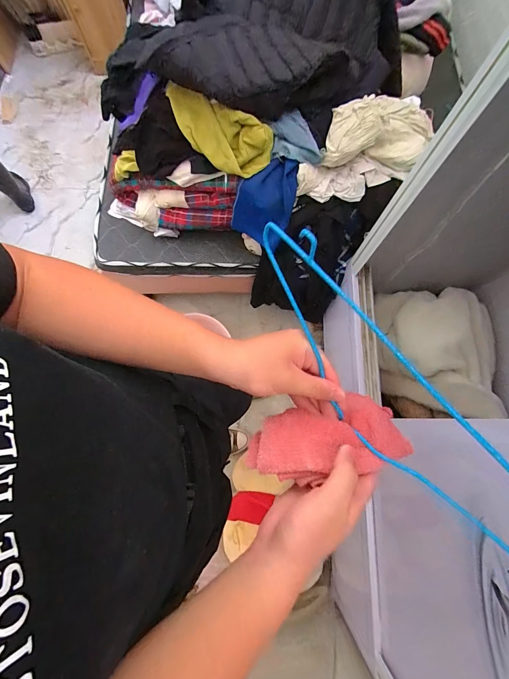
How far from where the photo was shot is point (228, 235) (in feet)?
3.60

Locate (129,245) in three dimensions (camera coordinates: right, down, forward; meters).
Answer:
(-0.459, -0.343, 1.132)

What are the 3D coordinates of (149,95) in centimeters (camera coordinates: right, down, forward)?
(-30.1, -69.6, 88.4)

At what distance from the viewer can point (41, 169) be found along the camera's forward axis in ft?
5.40

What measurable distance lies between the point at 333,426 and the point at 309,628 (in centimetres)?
100.5

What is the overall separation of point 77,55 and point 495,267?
8.025ft

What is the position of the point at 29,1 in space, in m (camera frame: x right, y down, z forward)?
(-1.122, -1.683, 1.542)

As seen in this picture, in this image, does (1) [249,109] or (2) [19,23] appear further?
(2) [19,23]

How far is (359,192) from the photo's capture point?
907 millimetres

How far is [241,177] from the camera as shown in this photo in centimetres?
89.4

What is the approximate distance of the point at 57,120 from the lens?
5.569 feet

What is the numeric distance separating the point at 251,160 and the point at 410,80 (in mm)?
708

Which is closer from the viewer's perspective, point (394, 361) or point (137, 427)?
point (137, 427)

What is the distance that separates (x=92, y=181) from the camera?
1.66m

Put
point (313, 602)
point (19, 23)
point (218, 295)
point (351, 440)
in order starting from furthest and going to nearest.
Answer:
point (19, 23) → point (218, 295) → point (313, 602) → point (351, 440)

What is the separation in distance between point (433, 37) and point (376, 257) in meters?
0.79

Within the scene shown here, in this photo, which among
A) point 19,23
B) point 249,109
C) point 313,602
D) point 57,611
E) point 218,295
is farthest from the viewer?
point 19,23

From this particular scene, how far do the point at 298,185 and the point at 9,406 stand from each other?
907 millimetres

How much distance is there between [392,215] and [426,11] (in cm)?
88.5

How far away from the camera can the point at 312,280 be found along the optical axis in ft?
3.57

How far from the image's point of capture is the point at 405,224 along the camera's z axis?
2.461 feet

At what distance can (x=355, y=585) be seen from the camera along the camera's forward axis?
1011 mm

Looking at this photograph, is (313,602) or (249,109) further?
(313,602)
